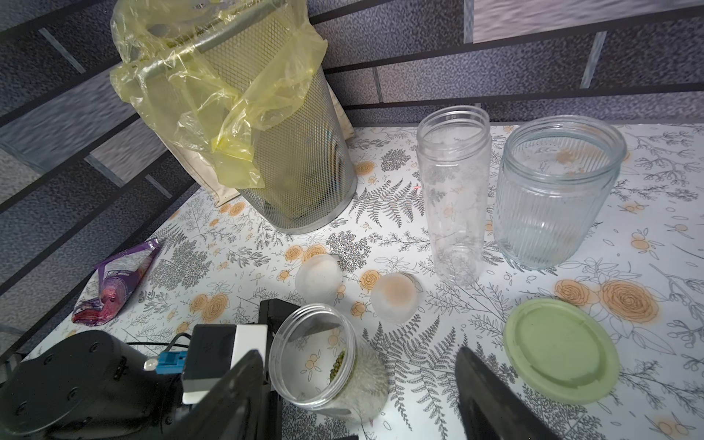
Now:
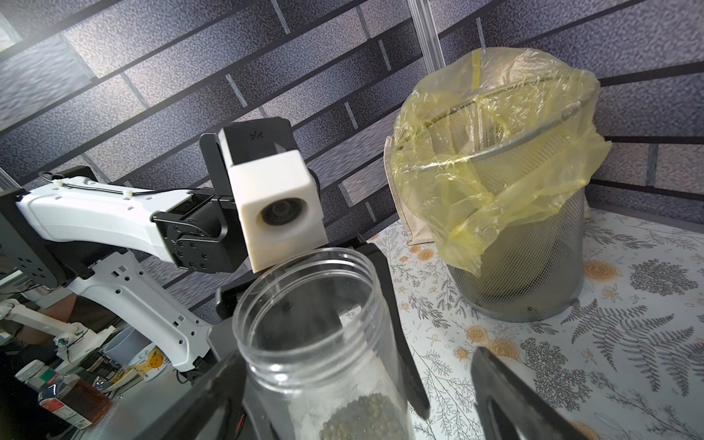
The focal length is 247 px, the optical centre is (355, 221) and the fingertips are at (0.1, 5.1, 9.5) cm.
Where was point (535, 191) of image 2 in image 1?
[274, 81]
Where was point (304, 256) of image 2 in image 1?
out of view
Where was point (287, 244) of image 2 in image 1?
out of view
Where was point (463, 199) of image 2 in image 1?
[207, 99]
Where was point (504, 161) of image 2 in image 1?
[239, 54]
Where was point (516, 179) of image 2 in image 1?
[256, 73]
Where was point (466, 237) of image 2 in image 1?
[229, 145]
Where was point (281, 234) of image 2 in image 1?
out of view
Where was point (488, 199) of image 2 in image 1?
[235, 96]
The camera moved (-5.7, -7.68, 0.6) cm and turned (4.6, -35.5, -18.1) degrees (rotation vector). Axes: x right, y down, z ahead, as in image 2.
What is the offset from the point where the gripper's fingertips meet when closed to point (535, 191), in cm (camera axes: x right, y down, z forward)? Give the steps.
Same point in image 1: (274, 81)
Lens distortion: small, but non-square pixels can throw off triangulation
Depth by eye ≈ 24.1 cm
Right of the camera = (x - centre x) × depth / focal length = (535 - 355) × 24.1 / 247 = 17.6 cm
Down from the camera = (y - centre y) × depth / focal length = (191 - 221) × 24.1 / 247 = -2.9 cm
Offset = (right, down, depth) - fingertips = (17.6, -2.9, 24.1) - (0.1, 5.1, 9.5) = (17.5, -8.0, 14.6) cm
Is that point where the fingertips would close? no
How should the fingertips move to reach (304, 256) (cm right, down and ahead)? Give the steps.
Same point in image 1: out of view, so can't triangulate
Depth by eye ≈ 12.3 cm
Right of the camera = (x - centre x) × depth / focal length = (304 - 355) × 12.3 / 247 = -2.5 cm
Down from the camera = (y - centre y) × depth / focal length = (256 - 221) × 12.3 / 247 = 1.7 cm
Offset = (right, down, depth) - fingertips = (-2.5, 1.7, 12.3) - (0.1, 5.1, 9.5) = (-2.6, -3.4, 2.8) cm
Is that point where the fingertips would close? no
